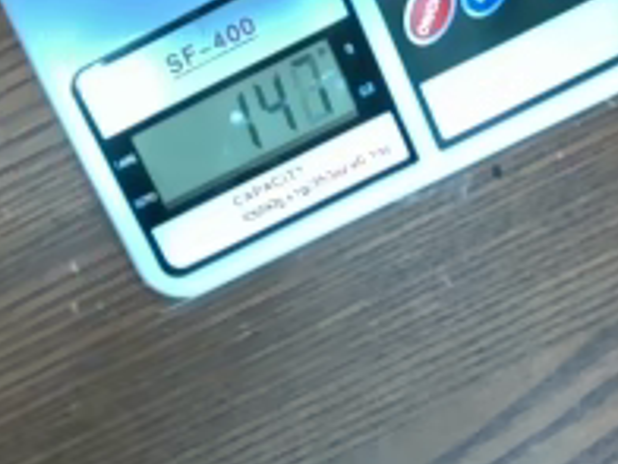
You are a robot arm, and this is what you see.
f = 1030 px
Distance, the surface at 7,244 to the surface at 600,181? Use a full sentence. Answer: The surface at 7,244 and the surface at 600,181 are 15.7 cm apart.
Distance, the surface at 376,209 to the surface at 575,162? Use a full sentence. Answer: The surface at 376,209 and the surface at 575,162 are 5.3 cm apart.
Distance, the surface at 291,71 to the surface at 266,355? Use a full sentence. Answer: The surface at 291,71 and the surface at 266,355 are 7.5 cm apart.
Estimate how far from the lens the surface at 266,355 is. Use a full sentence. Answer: From where the picture was taken, the surface at 266,355 is about 27.6 cm away.
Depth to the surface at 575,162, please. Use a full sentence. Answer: Seen from the camera, the surface at 575,162 lies at a depth of 28.0 cm.
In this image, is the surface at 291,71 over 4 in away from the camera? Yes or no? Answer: Yes.
